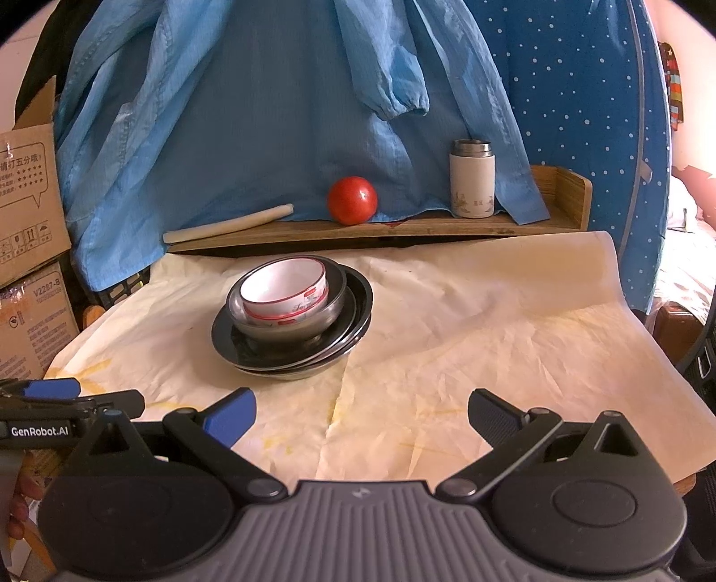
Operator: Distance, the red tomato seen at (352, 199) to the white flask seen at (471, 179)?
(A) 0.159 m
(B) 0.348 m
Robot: A
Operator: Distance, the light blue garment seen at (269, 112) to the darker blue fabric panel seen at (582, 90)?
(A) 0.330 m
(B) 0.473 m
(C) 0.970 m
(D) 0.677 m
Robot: B
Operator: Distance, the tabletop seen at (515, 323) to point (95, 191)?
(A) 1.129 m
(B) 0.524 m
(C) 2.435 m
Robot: B
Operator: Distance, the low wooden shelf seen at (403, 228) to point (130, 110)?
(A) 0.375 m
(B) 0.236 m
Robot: A
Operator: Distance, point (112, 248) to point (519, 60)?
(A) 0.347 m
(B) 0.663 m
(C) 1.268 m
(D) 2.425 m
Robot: B
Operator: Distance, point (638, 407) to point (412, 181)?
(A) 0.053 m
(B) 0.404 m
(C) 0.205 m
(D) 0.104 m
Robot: B
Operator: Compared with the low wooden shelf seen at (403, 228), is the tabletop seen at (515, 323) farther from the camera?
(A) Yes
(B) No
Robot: B
